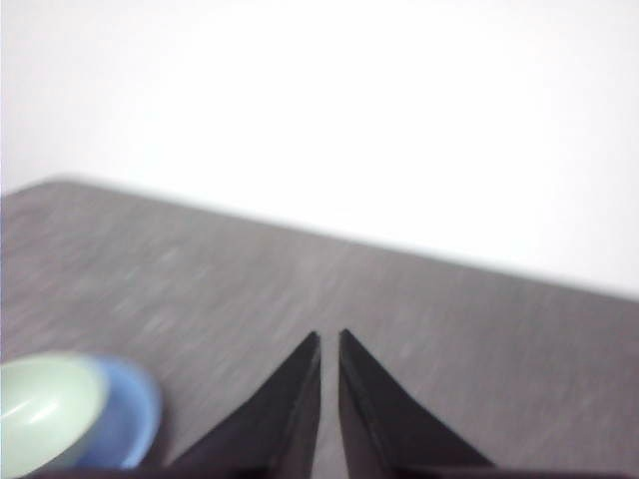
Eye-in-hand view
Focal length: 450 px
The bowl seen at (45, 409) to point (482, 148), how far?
Approx. 26 inches.
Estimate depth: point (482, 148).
Approx. 28 inches.
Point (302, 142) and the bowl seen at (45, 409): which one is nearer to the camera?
The bowl seen at (45, 409).
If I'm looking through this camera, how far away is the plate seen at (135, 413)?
Approx. 17 inches.
